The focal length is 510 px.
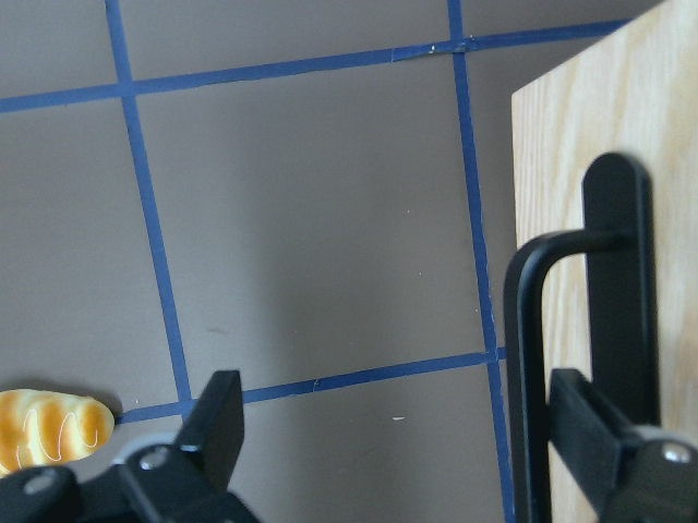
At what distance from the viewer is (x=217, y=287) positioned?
14.96 inches

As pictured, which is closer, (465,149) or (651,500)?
(651,500)

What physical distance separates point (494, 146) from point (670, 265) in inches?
9.79

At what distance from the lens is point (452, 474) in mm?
409

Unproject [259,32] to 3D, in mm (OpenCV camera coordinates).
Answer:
(-70, -162, 362)

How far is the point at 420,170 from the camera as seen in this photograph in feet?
1.249

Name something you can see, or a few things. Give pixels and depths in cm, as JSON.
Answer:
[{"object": "black bar handle", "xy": [527, 359], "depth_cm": 14.3}]

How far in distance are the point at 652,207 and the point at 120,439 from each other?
38.7 centimetres

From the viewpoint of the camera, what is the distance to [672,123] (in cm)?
14.6

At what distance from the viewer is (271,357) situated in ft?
1.275

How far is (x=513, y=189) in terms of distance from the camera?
0.387 meters

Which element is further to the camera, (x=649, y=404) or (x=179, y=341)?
(x=179, y=341)

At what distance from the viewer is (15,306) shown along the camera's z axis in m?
0.371

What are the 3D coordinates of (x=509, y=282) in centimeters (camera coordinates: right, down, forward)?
(4.5, 0.7, 15.3)

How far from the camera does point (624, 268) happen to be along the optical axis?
0.530 feet

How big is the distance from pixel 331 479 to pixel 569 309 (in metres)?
0.275

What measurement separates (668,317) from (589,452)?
0.189 ft

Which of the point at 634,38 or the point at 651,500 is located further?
the point at 634,38
